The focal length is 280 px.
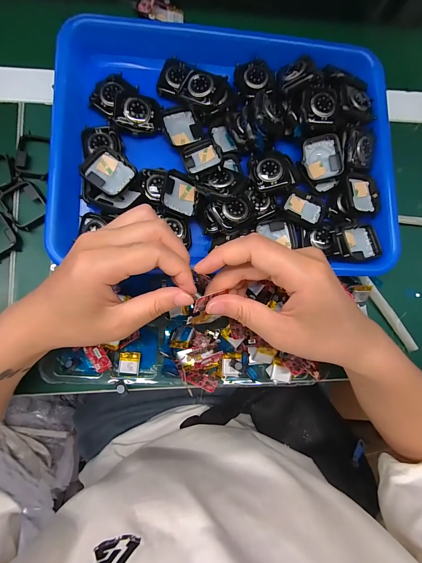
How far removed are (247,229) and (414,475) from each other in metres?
0.258

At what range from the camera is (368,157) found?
289 mm

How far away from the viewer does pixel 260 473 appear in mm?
256

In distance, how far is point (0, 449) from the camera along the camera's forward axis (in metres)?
0.729

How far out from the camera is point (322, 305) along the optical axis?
0.169 meters

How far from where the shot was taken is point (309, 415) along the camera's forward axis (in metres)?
0.374

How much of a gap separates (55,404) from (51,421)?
0.150 ft

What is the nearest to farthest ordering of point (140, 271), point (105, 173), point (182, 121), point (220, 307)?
1. point (140, 271)
2. point (220, 307)
3. point (105, 173)
4. point (182, 121)

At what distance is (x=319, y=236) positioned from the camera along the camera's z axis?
0.277 m

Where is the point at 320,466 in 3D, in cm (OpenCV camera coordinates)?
(13.9, 23.5, 35.6)

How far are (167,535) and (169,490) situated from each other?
0.038 m

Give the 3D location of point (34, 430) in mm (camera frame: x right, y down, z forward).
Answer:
(-467, 393, 740)

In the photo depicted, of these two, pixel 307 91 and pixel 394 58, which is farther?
pixel 394 58

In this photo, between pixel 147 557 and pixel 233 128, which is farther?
pixel 233 128

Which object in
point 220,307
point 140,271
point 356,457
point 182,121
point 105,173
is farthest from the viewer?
point 356,457

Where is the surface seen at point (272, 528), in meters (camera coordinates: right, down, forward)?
(0.045, 0.178, 0.202)

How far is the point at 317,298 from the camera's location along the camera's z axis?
0.552 feet

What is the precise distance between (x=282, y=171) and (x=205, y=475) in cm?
29.1

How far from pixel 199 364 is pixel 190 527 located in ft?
0.370

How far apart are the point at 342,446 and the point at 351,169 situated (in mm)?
340

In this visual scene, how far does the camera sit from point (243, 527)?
0.203 m

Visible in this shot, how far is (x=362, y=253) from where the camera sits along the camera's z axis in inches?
10.72

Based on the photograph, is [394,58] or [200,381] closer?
[200,381]
